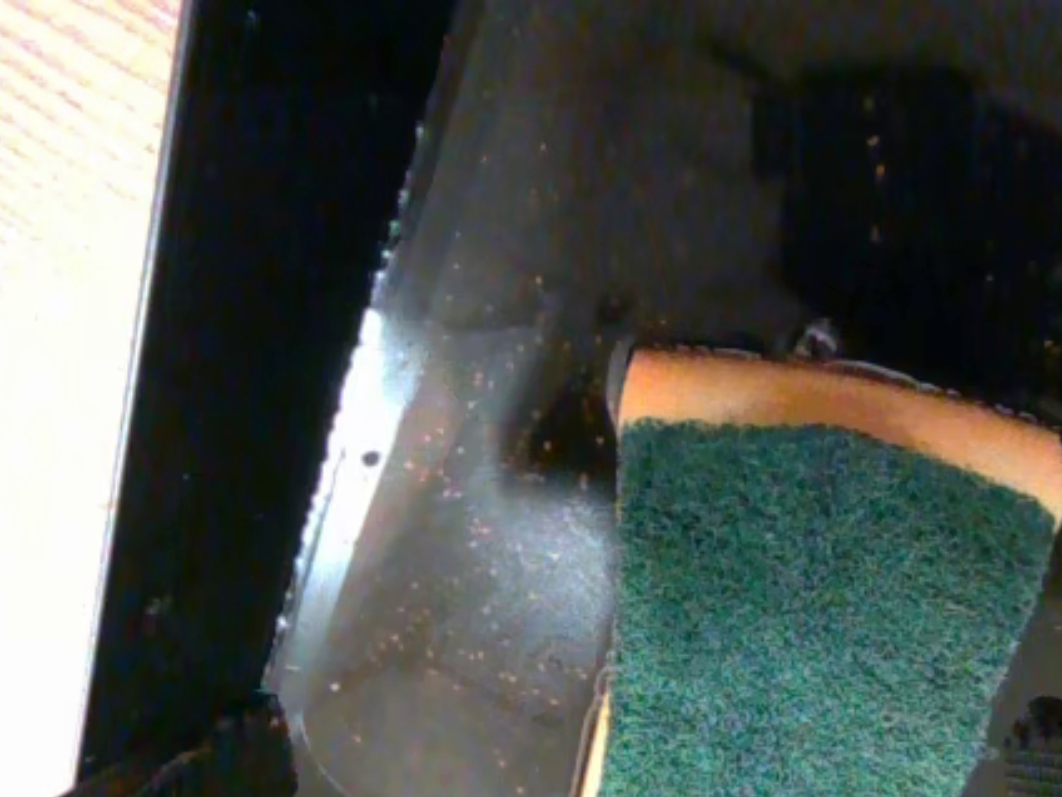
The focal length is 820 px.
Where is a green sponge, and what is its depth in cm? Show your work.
Pixel: (835, 562)
Edge pixels: (614, 652), (989, 695)
Apparent span = sqrt((989 - 614)^2 + (695 - 652)^2) = 377 px
Real span ≈ 4.5 cm
Distance from the camera = focal length * real span / apparent span = 820 * 4.5 / 377 = 9.8 cm
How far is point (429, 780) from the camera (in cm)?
16.0
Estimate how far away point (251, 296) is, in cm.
10.1
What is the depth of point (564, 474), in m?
0.130
